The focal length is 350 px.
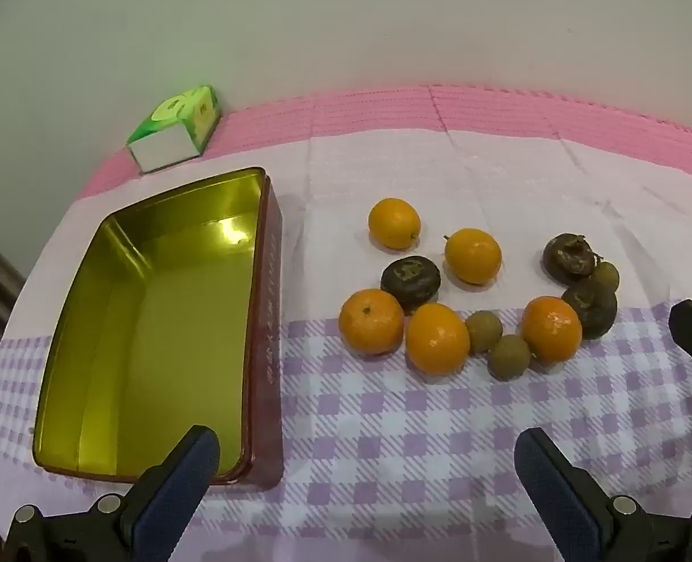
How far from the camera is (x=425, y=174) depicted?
31.6 cm

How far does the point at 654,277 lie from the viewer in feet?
0.70

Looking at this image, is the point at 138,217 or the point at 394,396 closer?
the point at 394,396

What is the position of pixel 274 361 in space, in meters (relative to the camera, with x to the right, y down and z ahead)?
(-0.044, 0.048, 0.204)

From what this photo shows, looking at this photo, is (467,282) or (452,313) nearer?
(452,313)

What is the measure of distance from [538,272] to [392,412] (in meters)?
0.15

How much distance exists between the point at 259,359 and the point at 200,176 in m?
0.29

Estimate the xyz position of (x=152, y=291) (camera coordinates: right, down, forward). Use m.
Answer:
(-0.169, 0.004, 0.272)

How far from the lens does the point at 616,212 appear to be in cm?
26.3

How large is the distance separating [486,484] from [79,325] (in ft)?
1.04

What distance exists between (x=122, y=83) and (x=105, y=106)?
0.187 feet

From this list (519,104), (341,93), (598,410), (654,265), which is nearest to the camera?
(598,410)

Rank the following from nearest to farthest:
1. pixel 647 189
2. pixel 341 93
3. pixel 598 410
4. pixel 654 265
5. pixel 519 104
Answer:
pixel 598 410 → pixel 654 265 → pixel 647 189 → pixel 519 104 → pixel 341 93

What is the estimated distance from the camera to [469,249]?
0.708ft

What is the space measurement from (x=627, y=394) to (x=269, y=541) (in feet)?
0.79

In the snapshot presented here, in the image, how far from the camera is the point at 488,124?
0.38 m

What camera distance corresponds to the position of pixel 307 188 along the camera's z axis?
1.064 feet

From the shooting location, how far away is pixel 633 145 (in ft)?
1.13

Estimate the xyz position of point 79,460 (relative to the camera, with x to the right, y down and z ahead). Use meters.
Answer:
(-0.206, 0.125, 0.181)

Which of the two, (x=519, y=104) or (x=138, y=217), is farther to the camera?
(x=519, y=104)

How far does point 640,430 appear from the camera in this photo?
0.15 m

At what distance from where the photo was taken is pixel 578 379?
0.589 ft

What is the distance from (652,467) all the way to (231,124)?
0.60 m
